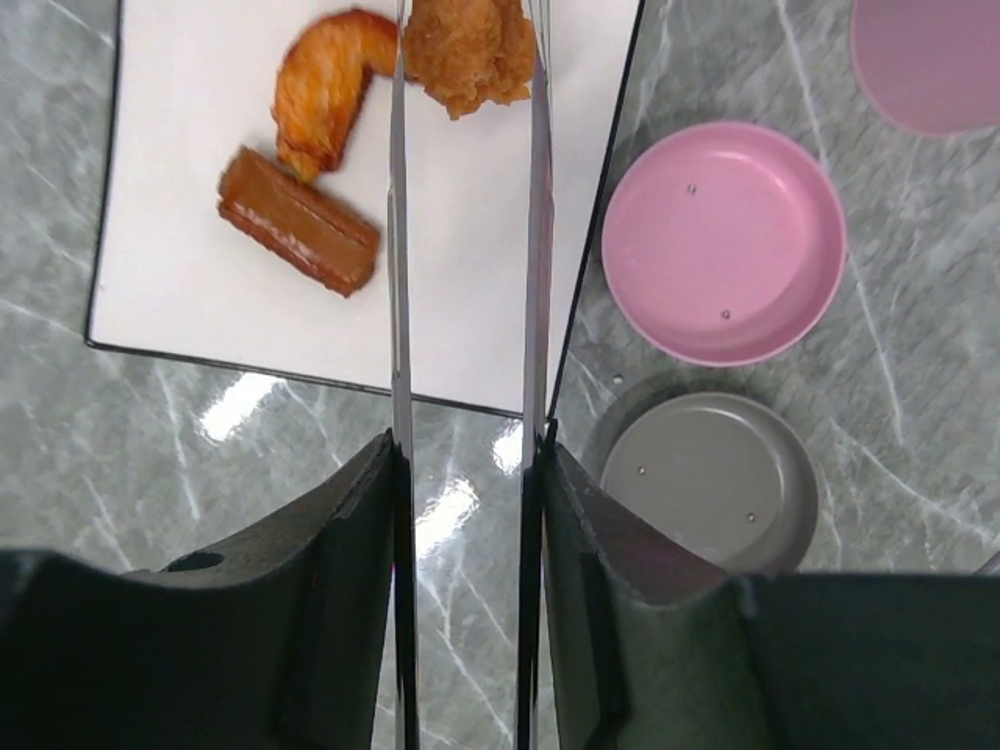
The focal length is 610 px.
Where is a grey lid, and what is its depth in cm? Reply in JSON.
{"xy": [710, 467], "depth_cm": 32.9}
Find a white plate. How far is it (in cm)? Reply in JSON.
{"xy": [185, 288], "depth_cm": 27.5}
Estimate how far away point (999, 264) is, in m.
0.330
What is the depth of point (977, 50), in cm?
25.1
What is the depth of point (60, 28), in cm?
26.3
